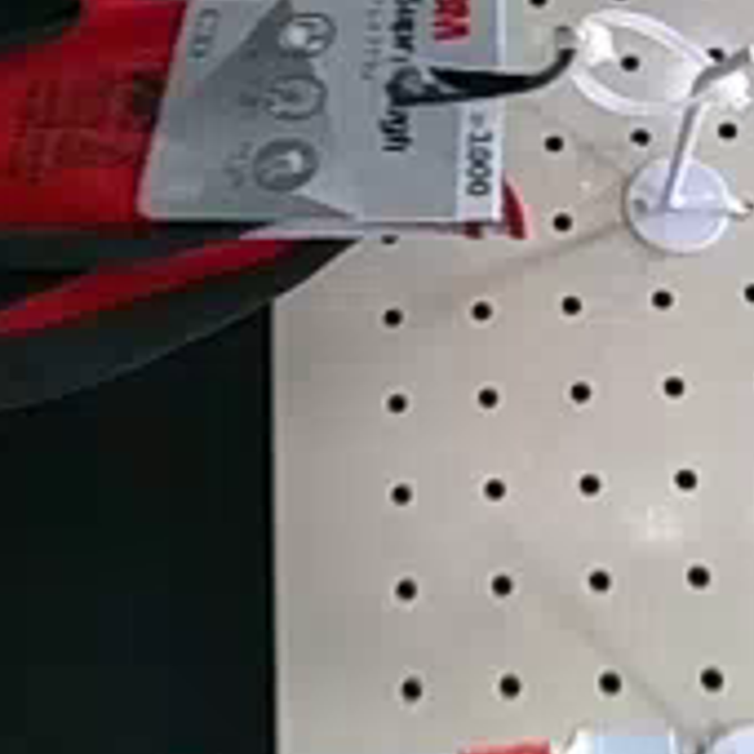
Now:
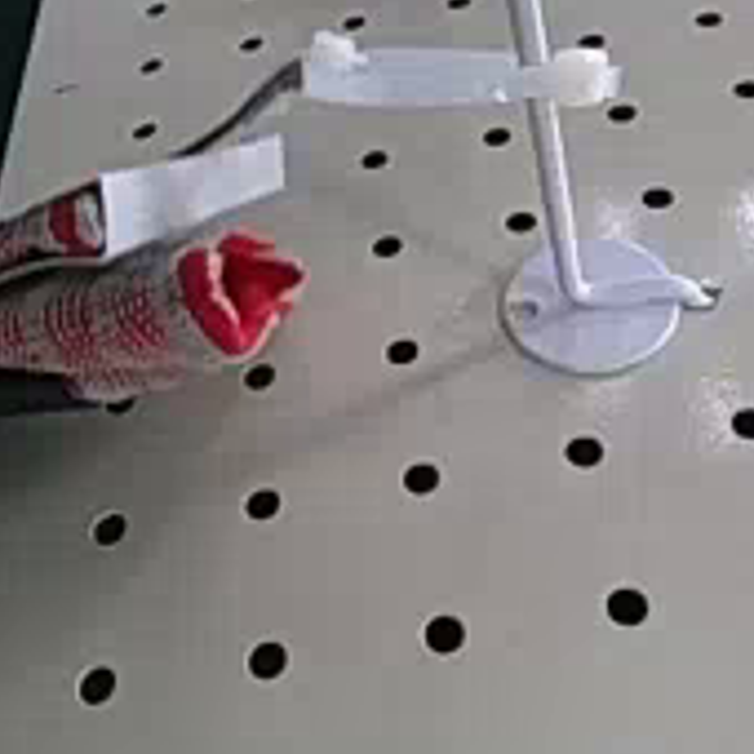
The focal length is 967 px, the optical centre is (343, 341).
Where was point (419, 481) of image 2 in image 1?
[570, 306]
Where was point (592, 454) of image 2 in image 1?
[666, 301]
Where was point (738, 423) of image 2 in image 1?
[748, 292]
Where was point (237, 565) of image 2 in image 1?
[468, 345]
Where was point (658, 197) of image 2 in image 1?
[728, 130]
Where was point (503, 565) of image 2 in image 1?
[612, 359]
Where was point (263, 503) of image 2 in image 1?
[478, 308]
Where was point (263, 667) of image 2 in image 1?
[482, 399]
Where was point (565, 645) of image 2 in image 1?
[640, 403]
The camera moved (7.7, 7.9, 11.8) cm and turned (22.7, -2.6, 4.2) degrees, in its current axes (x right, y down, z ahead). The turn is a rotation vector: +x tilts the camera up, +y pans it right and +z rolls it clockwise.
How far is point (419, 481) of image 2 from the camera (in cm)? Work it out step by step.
In image 1: (570, 306)
Lens distortion: small
Corrected for the turn = (570, 306) rotated by (-22.7, 2.6, -4.2) degrees = (645, 686)
Parallax in x = 645 - 419 = 226 px
Pixels from centre = 645 - 343 = 302 px
Depth = (focal length × move right - pixels from centre × move ahead) / parallax = (967 × 7.7 - 302 × 11.8) / 226 = (7445.9 - 3563.6) / 226 = 3882.3 / 226 = 17.2 cm
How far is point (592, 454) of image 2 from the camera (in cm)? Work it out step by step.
In image 1: (666, 301)
Lens distortion: small
Corrected for the turn = (666, 301) rotated by (-22.7, 2.6, -4.2) degrees = (748, 673)
Parallax in y = 673 - 454 = 219 px
Pixels from centre = 673 - 341 = 332 px
Depth = (focal length × move down - pixels from centre × move ahead) / parallax = (967 × 7.9 - 332 × 11.8) / 219 = (7639.3 - 3917.6) / 219 = 3721.7 / 219 = 17.0 cm
